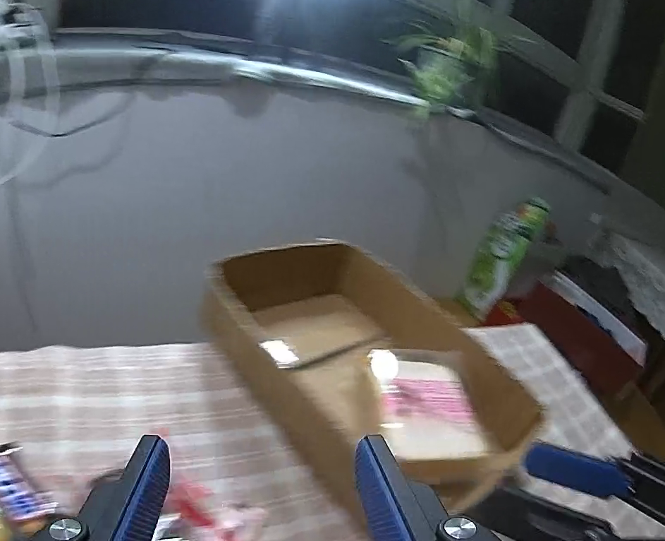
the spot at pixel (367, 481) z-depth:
4 inches
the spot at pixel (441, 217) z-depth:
35 inches
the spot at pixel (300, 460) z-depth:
11 inches
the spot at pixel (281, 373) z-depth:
10 inches
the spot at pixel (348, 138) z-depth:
28 inches
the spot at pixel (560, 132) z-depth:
75 inches
